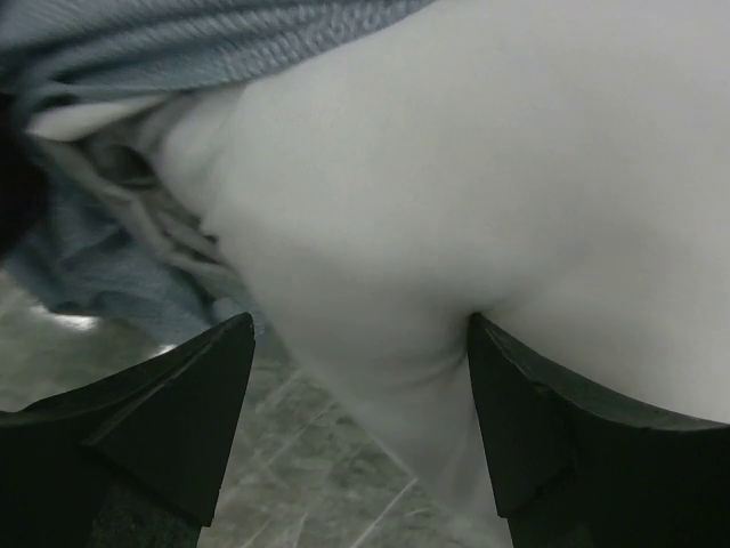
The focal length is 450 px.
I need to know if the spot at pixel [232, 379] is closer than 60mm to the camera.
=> No
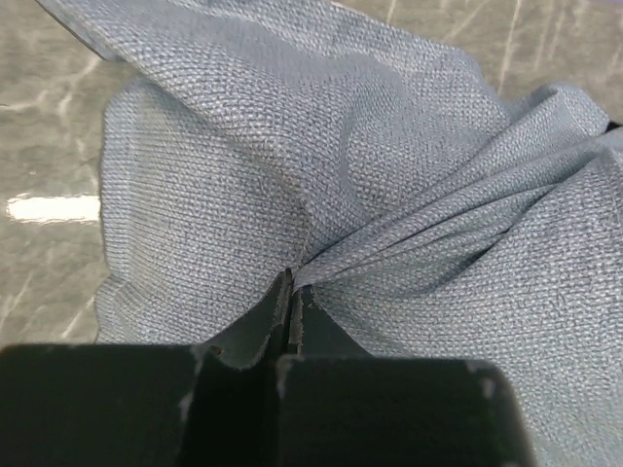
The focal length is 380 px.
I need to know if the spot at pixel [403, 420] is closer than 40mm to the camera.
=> Yes
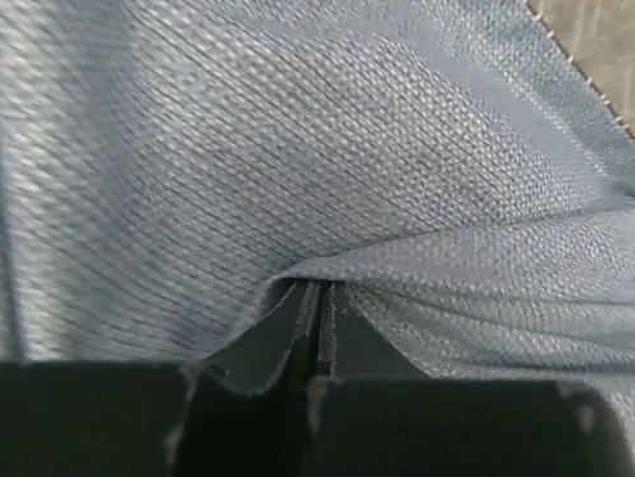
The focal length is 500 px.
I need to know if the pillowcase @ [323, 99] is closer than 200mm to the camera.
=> Yes
